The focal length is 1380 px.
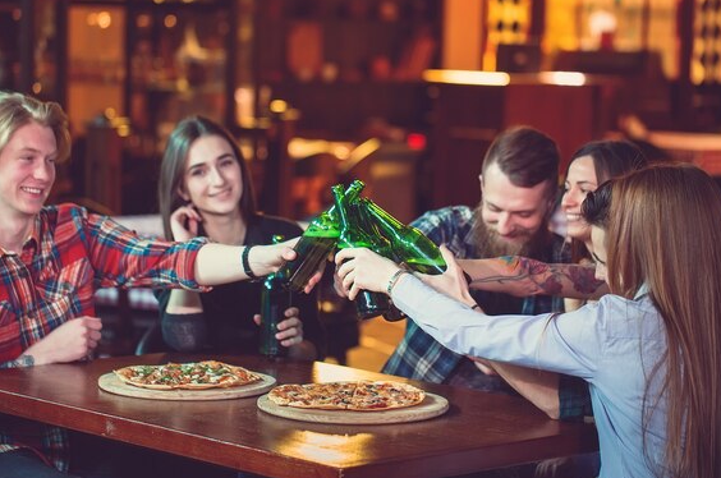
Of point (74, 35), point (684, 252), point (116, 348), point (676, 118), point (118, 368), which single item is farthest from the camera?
point (676, 118)

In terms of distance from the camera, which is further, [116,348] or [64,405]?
[116,348]

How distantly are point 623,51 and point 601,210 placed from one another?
7.90 m

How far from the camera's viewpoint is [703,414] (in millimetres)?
2356

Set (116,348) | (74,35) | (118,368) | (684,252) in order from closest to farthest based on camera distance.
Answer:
(684,252), (118,368), (116,348), (74,35)

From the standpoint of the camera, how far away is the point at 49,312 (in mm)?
3094

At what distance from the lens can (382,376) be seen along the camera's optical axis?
2990mm

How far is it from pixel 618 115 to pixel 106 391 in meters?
6.17

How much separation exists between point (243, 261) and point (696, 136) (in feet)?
24.2

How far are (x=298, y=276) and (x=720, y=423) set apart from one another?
99 centimetres

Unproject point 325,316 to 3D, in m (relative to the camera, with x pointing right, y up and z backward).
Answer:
(-0.12, -0.26, -4.60)

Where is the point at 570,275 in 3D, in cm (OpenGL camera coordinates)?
(48, -8, -312)

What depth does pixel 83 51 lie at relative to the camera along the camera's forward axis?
262 inches

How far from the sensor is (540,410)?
8.81 ft

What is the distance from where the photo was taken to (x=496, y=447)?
2.39m

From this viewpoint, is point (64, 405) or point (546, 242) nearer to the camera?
point (64, 405)

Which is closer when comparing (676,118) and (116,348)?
(116,348)

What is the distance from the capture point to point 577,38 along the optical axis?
35.8 ft

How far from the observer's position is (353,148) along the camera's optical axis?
948 cm

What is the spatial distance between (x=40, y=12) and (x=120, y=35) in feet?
4.33

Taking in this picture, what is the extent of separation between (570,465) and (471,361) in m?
0.41

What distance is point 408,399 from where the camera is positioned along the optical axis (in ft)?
8.54

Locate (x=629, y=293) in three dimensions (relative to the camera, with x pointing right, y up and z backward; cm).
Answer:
(48, -10, -244)
